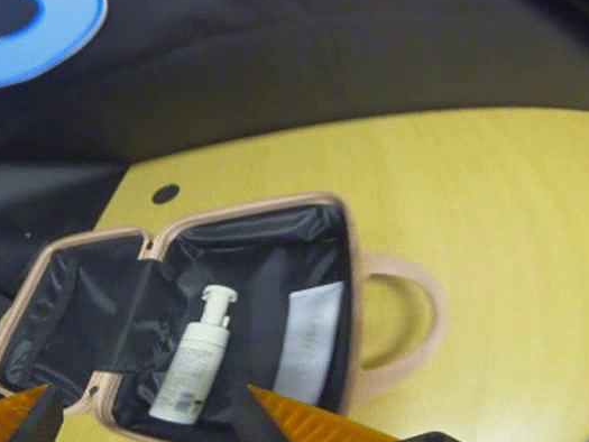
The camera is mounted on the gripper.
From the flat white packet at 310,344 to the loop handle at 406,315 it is 0.106 m.
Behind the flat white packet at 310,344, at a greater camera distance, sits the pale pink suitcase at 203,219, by 0.086 m.
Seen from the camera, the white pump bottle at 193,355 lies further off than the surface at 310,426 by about 0.185 m.
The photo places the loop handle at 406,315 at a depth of 0.307 m.
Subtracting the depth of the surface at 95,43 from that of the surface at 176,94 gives 0.121 m.
